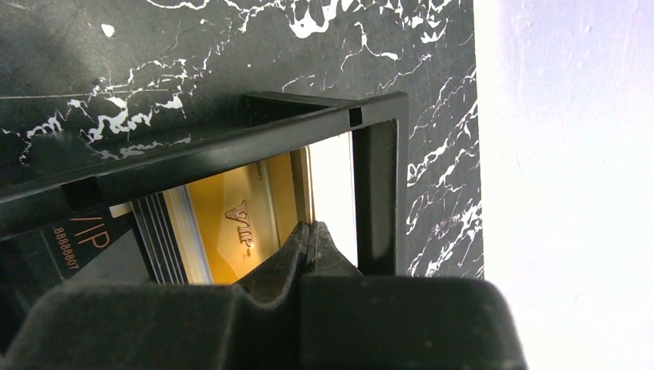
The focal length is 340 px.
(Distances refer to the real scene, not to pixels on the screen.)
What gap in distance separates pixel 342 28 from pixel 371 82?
1.76 inches

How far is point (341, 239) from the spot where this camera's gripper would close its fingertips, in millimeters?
30

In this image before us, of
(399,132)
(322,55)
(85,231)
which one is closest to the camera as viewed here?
(85,231)

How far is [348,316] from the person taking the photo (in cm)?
3.2

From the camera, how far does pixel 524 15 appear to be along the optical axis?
29.4 cm

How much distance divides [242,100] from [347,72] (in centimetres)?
7.9

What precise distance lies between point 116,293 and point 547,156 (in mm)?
411

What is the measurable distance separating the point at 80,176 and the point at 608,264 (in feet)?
1.588

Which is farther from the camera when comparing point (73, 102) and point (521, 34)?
point (521, 34)

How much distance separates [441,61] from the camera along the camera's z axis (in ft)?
0.951

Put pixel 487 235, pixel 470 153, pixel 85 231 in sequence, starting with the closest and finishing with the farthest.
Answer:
pixel 85 231 < pixel 470 153 < pixel 487 235

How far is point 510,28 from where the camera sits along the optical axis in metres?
0.306

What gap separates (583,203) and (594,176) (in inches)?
1.46

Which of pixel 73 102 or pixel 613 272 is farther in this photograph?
pixel 613 272

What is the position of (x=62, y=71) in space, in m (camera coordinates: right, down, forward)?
(-0.102, -0.045, 0.127)

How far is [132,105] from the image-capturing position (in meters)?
0.146

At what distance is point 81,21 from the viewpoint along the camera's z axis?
12.7 centimetres

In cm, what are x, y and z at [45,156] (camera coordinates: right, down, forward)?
(-10.3, -1.1, 12.0)

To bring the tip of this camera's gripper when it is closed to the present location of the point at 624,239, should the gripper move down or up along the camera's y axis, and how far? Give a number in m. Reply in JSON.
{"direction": "down", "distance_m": 0.035}

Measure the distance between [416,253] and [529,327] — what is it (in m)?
0.332

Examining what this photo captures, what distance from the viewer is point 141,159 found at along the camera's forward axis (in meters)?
0.085

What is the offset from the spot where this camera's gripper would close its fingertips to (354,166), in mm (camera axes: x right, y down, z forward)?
(21, -29, 15)

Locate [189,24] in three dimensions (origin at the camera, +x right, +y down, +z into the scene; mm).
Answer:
(-63, -75, 152)

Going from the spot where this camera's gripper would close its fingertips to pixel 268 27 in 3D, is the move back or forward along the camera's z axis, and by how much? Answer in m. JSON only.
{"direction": "forward", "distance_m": 0.028}

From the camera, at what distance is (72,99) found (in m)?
0.131

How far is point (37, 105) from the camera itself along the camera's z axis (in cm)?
12.5

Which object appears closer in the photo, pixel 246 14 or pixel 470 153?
pixel 246 14
